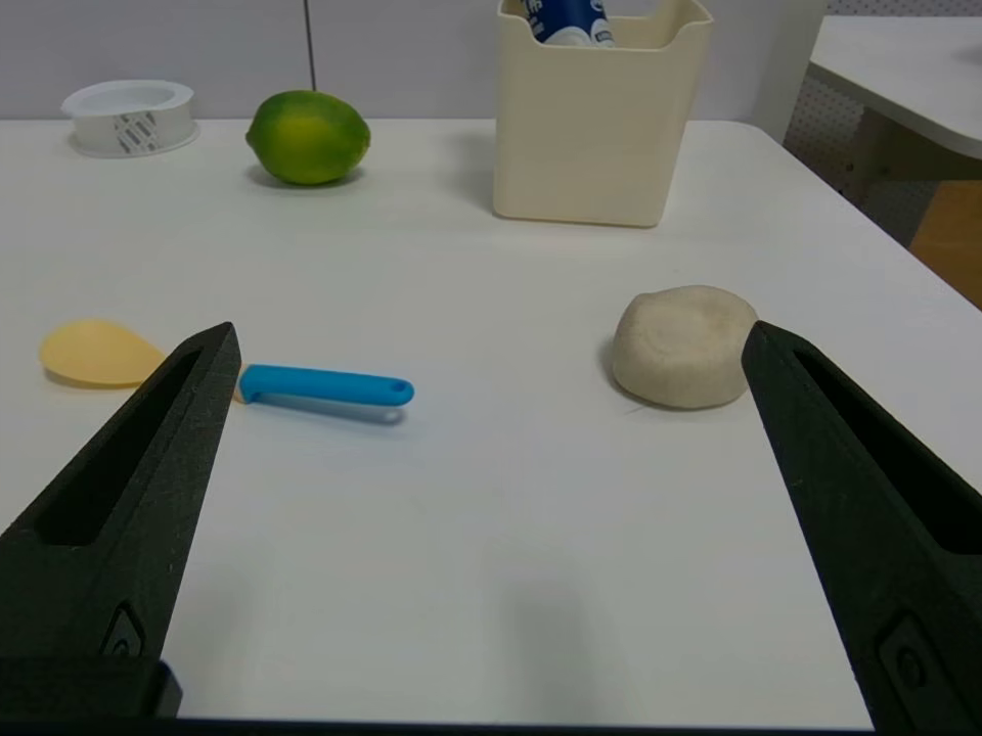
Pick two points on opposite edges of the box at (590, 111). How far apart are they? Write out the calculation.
True size ≈ 10.8 cm
Opposite edges: (497, 110), (688, 114)
Apparent size = √((688 − 497)² + (114 − 110)²) = 191 px
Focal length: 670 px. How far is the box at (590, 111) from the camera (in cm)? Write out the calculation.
Depth = focal length × true size / apparent size = 670 × 10.8 / 191 = 37.9 cm
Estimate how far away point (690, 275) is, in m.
0.382
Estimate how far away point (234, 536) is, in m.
0.240
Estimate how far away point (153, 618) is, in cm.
8.3
